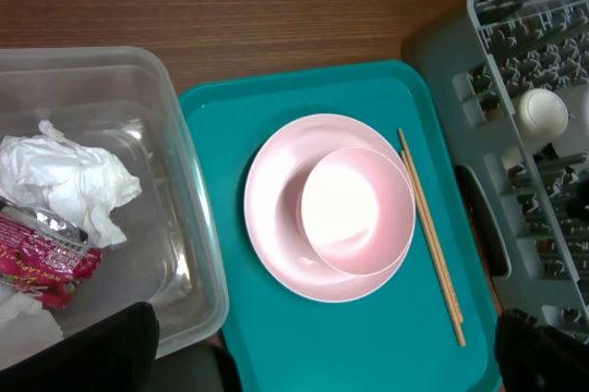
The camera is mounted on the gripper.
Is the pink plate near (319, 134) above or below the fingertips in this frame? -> Above.
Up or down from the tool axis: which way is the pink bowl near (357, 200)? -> Down.
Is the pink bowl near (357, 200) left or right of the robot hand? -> Right.
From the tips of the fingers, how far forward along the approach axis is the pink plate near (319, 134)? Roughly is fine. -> 11 in.
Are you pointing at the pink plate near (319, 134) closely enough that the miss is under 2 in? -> Yes.
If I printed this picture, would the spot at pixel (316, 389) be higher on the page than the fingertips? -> No.
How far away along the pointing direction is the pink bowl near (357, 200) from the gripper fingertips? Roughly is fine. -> 10 in.
